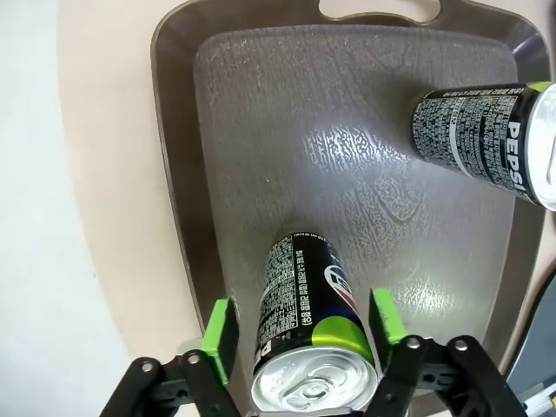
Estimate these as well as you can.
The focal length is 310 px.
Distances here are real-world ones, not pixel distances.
how far is it point (339, 375) to point (254, 289)
A rough figure will do.
Answer: 13 cm.
I'd like to know which is nearer the camera: point (254, 289) or point (135, 365).
Answer: Point (135, 365).
Say how far point (199, 197) is from point (26, 182). A rough figure will do.
Answer: 16 cm.
Depth ordering question: point (339, 375) in front of point (495, 41) relative to the camera? Write 1 for yes and 0 for no.
Answer: 1
How far from the camera would you say point (26, 182) is? A rough figure will do.
Answer: 19 cm.
Estimate the distance between the camera and point (199, 197). A rough figure will do.
Answer: 20 cm.
